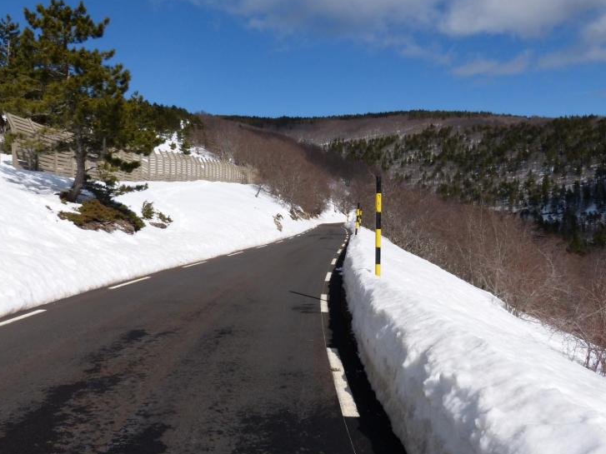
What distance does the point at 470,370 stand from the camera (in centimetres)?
341

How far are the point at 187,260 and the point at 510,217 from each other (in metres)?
43.2

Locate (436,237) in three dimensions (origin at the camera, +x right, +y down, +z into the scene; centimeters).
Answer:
(1200, 98, 4334)

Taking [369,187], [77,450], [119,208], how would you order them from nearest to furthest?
[77,450] → [119,208] → [369,187]

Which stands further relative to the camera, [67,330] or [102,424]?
[67,330]

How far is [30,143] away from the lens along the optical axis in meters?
17.1

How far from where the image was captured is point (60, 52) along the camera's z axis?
16.3 metres

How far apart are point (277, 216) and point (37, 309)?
36.5m

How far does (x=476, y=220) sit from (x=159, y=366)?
44.8m

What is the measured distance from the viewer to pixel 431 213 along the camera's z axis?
1837 inches

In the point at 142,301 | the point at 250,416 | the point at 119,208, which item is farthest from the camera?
the point at 119,208

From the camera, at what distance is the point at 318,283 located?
12282 millimetres

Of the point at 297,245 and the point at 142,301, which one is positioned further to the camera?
the point at 297,245

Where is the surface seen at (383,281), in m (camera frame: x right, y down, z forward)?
(1.38, 0.94, 8.34)

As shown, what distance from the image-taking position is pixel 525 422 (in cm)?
255

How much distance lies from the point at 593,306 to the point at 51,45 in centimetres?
1766

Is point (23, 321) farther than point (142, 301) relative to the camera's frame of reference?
No

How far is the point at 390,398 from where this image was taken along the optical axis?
423 cm

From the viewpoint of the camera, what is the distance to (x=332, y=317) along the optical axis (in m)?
8.17

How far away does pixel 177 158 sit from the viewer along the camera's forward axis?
44.7 metres

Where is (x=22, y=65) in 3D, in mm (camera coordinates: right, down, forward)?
(-10188, -5864, 17459)

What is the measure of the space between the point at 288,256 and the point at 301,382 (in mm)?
14823

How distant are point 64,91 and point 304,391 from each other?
50.1 ft
